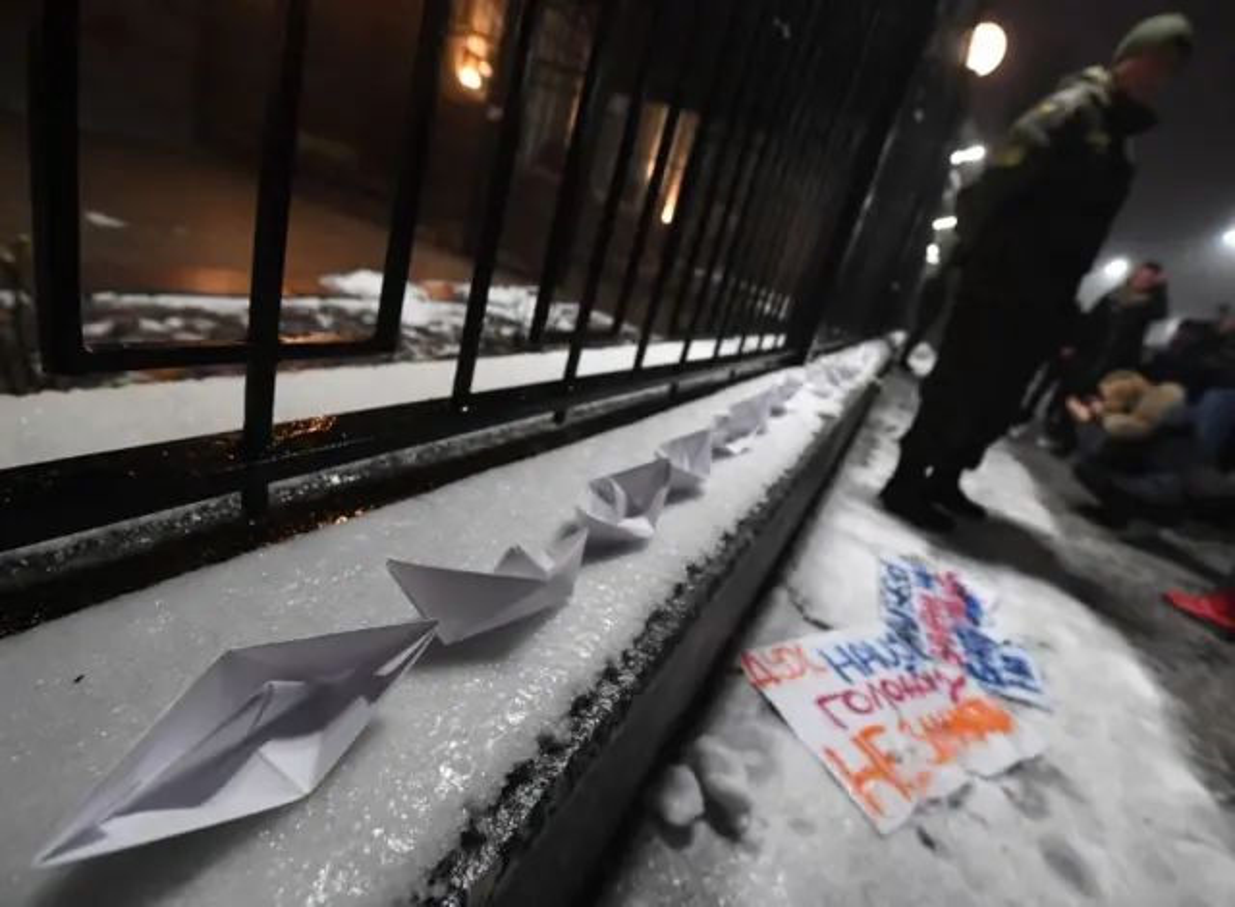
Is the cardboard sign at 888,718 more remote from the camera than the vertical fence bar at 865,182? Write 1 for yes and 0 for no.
0
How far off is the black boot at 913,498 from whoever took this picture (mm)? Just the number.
2428
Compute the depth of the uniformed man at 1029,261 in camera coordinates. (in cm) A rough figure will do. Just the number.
213
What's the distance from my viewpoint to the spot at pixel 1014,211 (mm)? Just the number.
2112
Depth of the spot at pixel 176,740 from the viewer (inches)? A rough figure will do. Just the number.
27
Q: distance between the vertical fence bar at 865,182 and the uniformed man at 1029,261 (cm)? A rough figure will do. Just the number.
82
